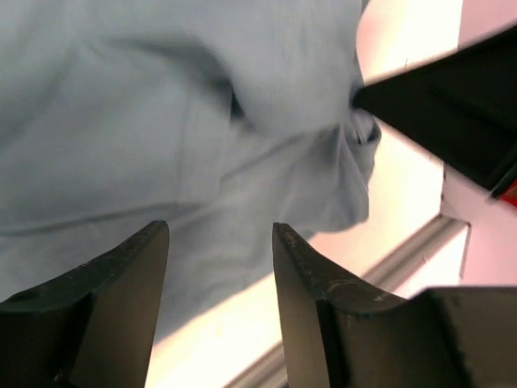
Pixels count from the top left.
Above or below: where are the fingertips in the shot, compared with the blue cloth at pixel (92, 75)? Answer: below
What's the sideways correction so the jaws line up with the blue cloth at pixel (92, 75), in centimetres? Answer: left 5.6 cm
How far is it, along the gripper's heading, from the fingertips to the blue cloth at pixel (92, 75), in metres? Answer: 0.056 m
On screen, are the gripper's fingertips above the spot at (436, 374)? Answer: yes
